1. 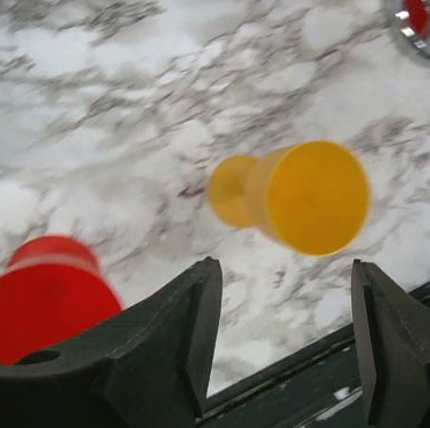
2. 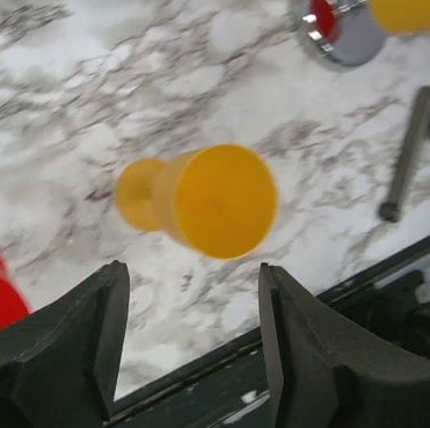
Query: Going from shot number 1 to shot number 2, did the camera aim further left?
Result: no
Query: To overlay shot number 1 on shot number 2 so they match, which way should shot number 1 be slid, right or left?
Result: left
